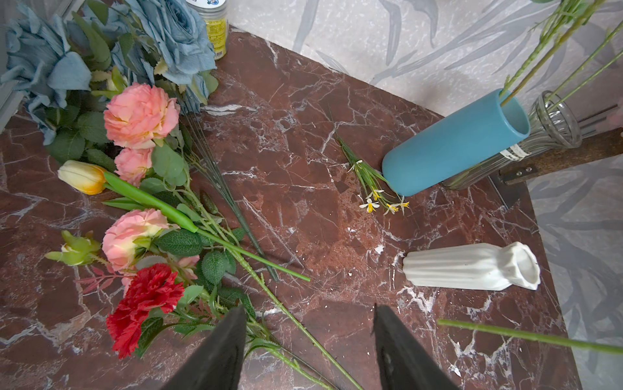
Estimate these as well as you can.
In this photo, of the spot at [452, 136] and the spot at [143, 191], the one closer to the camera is the spot at [143, 191].
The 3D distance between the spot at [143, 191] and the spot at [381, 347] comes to 28.0 cm.
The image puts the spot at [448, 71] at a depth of 52.2 cm.
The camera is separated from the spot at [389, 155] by 45.0 cm.
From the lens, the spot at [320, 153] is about 42.5 cm away.
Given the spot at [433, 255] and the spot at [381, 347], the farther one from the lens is the spot at [433, 255].
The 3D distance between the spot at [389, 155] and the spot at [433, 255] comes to 19.4 cm.
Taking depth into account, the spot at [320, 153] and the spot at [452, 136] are 21.7 cm apart.
